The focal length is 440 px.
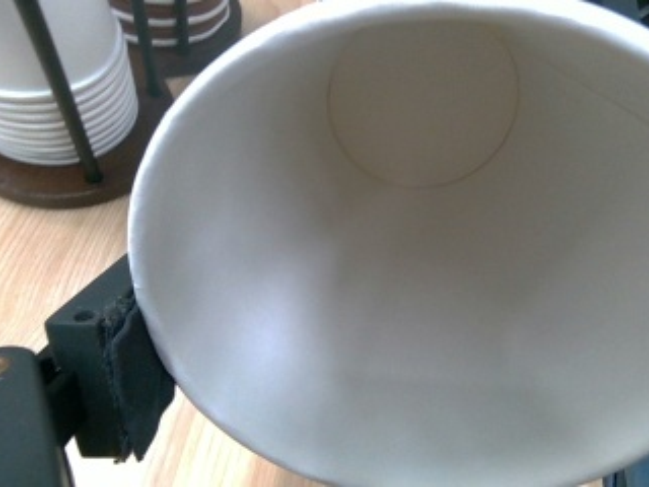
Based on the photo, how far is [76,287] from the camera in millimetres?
206

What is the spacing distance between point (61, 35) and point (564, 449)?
207 mm

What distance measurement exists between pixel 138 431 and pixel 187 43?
255 millimetres

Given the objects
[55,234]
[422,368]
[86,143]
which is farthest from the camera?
[55,234]

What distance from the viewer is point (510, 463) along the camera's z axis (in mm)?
68

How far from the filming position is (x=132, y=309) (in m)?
0.06

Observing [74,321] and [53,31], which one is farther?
[53,31]

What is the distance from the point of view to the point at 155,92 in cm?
24.9

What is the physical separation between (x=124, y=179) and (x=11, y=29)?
0.257 feet

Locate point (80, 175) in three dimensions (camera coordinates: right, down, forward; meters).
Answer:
(-0.119, -0.033, 0.220)

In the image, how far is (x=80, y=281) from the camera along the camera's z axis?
0.682ft

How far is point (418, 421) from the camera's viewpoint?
0.08 meters

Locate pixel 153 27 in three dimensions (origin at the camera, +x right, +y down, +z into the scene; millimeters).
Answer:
(-97, -123, 254)

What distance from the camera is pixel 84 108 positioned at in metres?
0.20

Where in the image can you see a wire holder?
(61, 90)

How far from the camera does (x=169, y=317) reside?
0.210 ft

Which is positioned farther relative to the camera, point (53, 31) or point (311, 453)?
point (53, 31)
